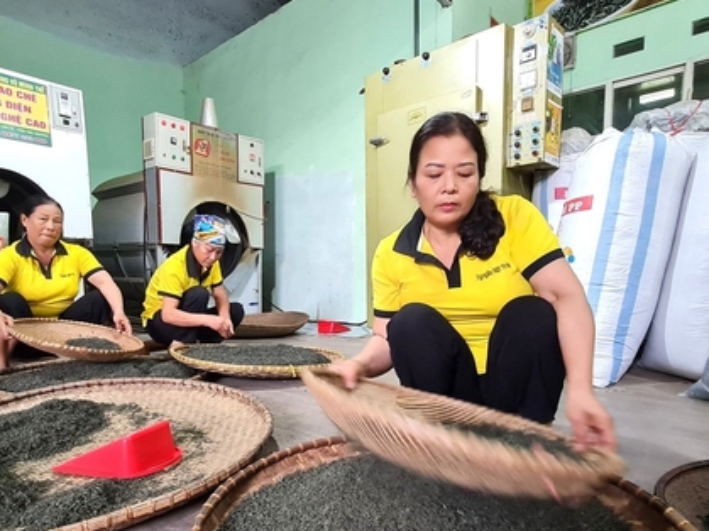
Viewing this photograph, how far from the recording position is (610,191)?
5.77ft

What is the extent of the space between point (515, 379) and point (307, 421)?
57 cm

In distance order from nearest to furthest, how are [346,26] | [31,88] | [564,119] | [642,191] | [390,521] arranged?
[390,521] → [642,191] → [31,88] → [346,26] → [564,119]

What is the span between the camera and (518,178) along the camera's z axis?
102 inches

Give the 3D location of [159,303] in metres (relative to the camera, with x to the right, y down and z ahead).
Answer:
(-0.93, 0.19, 2.02)

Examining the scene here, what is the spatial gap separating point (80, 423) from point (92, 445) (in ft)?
0.32

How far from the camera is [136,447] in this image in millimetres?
772

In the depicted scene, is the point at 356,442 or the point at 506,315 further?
the point at 506,315

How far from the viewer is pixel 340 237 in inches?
126

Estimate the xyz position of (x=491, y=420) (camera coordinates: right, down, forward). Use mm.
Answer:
(207, 241, 684)

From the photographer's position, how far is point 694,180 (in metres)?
1.76

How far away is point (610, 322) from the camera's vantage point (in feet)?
5.58

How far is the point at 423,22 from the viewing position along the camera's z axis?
2806 mm

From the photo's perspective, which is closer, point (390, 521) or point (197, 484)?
point (390, 521)

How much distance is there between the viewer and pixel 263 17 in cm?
380

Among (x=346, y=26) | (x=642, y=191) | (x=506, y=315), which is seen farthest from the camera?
(x=346, y=26)

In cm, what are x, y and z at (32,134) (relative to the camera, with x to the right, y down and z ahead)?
(-178, -72, 233)

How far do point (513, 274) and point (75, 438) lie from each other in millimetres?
1004

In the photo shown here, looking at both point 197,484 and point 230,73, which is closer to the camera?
point 197,484

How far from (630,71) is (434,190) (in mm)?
3418

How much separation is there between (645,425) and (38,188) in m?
2.95

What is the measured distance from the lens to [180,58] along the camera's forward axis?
13.9ft

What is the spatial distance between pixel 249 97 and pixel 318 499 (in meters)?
3.76
